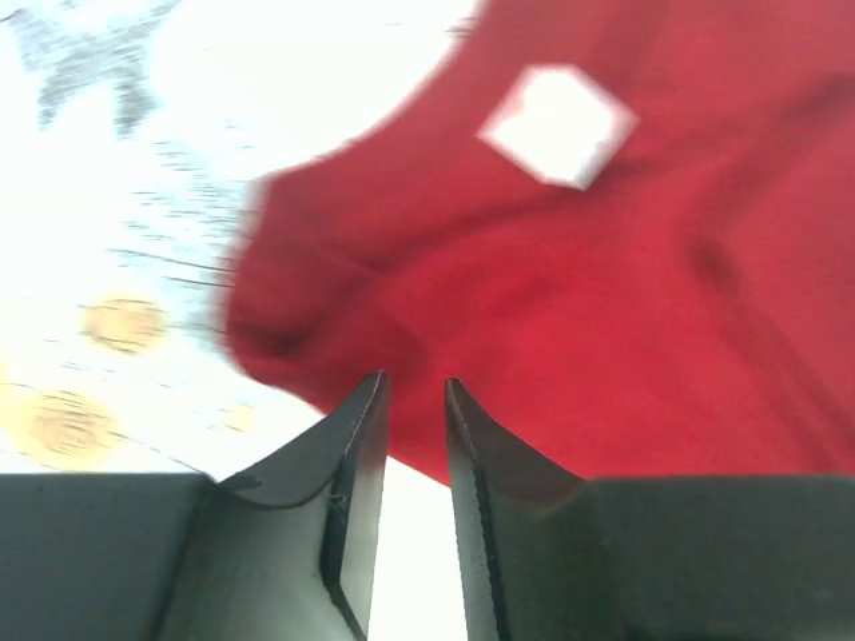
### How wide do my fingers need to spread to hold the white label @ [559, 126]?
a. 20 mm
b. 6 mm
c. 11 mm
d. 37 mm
d.

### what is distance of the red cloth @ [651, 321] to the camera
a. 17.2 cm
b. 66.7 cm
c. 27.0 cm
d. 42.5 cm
a.

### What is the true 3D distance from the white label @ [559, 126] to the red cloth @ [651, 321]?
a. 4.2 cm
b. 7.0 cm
b.

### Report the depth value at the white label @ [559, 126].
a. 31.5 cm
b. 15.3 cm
b.

